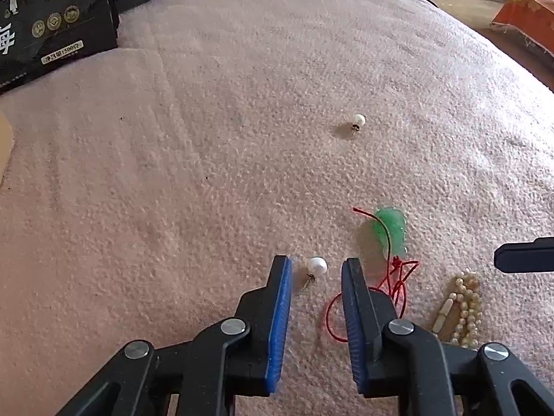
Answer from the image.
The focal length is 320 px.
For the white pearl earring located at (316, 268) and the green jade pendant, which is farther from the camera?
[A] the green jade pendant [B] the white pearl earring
[A] the green jade pendant
